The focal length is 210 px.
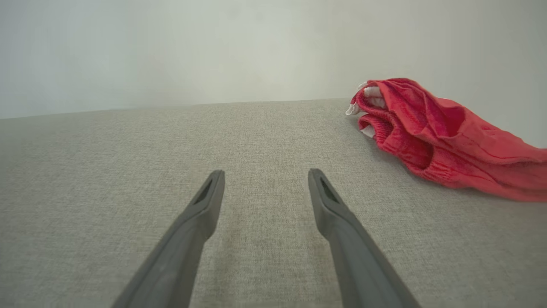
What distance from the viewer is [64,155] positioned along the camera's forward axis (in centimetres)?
20.9

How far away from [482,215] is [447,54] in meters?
0.478

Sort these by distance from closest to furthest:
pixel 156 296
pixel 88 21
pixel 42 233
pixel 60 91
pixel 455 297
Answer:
pixel 156 296 → pixel 455 297 → pixel 42 233 → pixel 88 21 → pixel 60 91

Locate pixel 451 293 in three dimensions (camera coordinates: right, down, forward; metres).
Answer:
(0.095, 0.075, 0.107)

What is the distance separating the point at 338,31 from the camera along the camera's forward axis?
1.429 feet

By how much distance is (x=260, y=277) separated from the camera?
0.374ft

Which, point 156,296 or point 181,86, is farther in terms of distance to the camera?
point 181,86

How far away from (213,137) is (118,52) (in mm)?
410

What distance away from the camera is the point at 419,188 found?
0.166 meters

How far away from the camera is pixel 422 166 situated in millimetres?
170

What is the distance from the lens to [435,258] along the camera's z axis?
12.2 centimetres

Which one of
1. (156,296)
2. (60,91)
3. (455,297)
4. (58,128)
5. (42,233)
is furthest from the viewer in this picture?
(60,91)

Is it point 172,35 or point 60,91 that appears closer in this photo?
point 172,35

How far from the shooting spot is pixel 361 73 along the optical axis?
0.485 metres

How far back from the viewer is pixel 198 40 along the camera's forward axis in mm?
444

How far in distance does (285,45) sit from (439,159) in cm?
39.1

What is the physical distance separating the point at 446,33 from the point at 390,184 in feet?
1.572

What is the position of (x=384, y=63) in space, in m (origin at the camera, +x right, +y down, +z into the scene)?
(0.253, -0.203, 0.471)

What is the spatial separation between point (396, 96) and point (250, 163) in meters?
0.150

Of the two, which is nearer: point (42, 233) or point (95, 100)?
point (42, 233)

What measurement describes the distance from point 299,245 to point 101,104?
2.042 feet

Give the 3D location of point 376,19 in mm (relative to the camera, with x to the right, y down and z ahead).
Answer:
(213, -274, 423)

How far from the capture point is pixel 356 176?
6.96 inches
